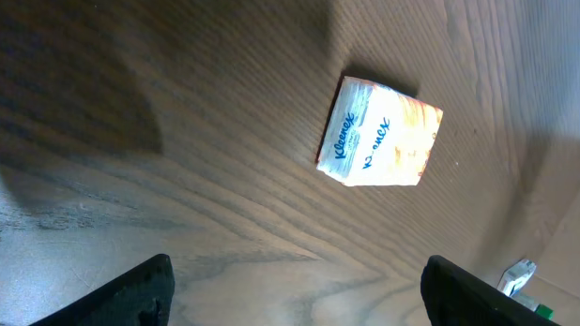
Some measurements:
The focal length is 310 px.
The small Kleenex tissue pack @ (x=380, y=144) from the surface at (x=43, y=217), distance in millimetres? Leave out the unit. 145
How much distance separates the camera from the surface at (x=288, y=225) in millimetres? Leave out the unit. 181
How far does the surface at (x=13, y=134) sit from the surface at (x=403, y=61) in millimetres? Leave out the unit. 192
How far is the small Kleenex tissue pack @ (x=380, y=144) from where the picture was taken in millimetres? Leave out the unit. 157
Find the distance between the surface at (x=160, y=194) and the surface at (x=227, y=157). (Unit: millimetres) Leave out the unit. 32
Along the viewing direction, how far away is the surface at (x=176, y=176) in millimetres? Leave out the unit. 130
